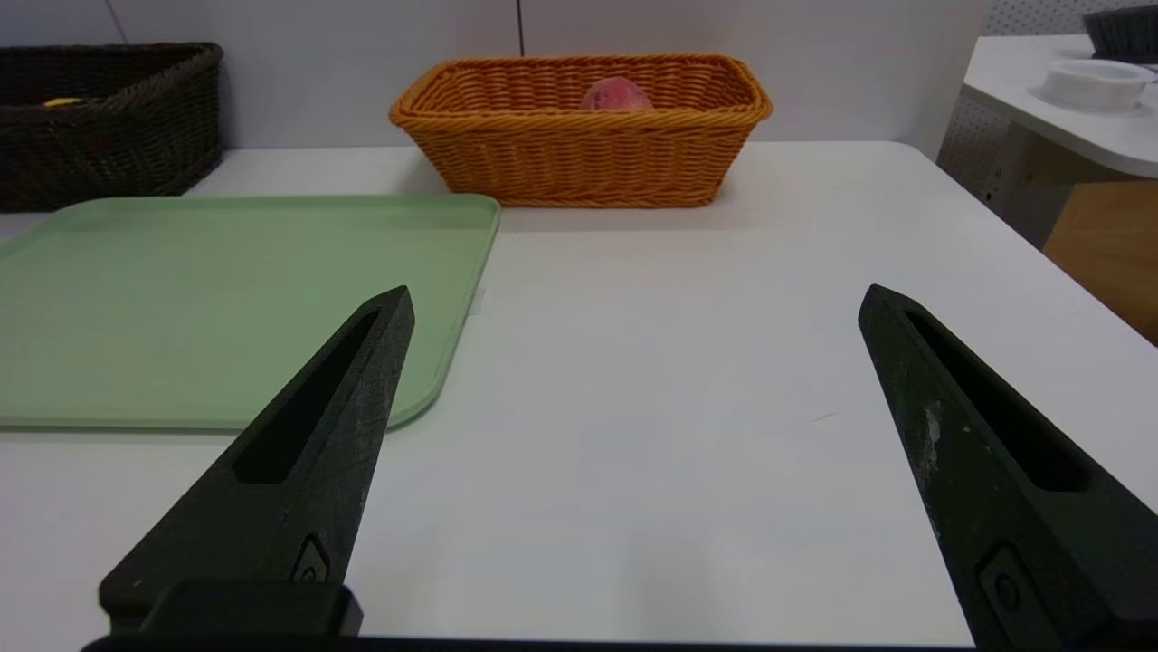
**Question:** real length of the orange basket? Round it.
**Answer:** 26 cm

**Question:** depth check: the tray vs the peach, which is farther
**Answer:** the peach

